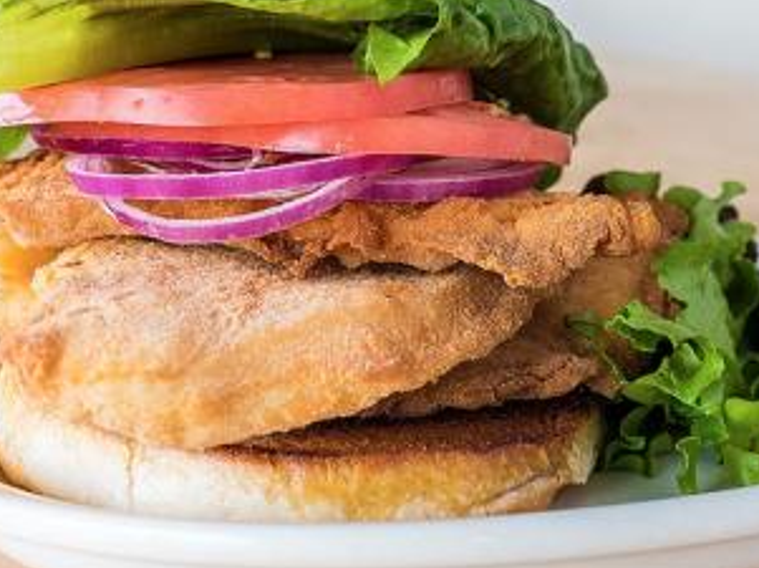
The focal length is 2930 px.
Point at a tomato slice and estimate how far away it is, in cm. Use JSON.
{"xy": [366, 135], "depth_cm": 52.2}
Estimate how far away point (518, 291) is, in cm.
52.5
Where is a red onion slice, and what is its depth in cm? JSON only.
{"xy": [225, 180], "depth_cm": 52.1}
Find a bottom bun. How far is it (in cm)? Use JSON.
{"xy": [306, 465], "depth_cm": 49.9}
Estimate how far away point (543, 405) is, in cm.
53.4
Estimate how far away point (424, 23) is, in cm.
53.7
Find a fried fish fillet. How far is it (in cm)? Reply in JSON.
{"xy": [356, 228], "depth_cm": 52.1}
